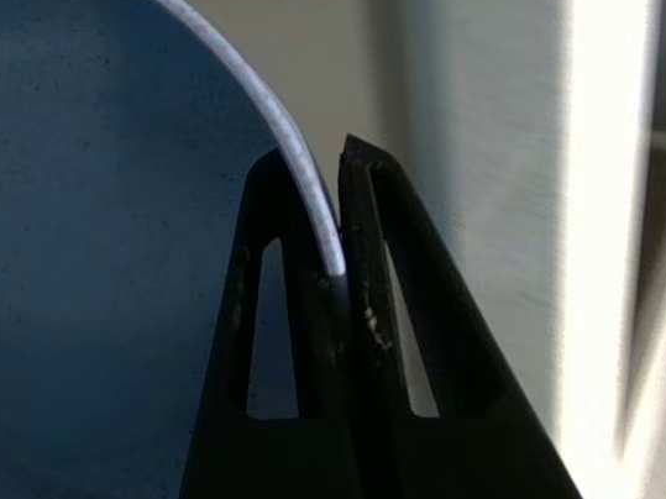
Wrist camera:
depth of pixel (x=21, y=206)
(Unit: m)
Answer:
About 0.167m from the camera.
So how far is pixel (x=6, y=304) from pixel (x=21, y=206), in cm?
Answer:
roughly 2.3cm
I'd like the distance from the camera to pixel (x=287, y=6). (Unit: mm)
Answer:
253mm.
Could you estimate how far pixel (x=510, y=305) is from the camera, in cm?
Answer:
Pixel (x=510, y=305) sits about 28.3cm away.
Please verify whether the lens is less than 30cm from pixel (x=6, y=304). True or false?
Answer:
True.
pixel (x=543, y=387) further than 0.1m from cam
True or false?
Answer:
True.
